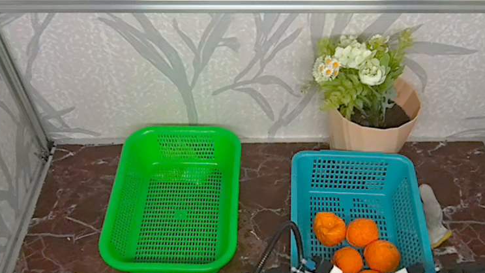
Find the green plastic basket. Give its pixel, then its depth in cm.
(171, 204), 109.3 cm
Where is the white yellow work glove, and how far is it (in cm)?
(439, 232), 104.7 cm
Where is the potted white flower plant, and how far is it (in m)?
(362, 92), 0.936 m
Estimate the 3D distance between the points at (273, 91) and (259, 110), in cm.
6.7
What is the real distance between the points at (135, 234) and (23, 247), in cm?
24.5
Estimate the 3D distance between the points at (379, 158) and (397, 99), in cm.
16.2
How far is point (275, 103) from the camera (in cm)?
119.1
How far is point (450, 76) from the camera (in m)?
1.14
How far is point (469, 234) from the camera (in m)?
1.06
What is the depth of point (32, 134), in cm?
119.7
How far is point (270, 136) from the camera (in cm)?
126.1
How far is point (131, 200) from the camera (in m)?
1.07
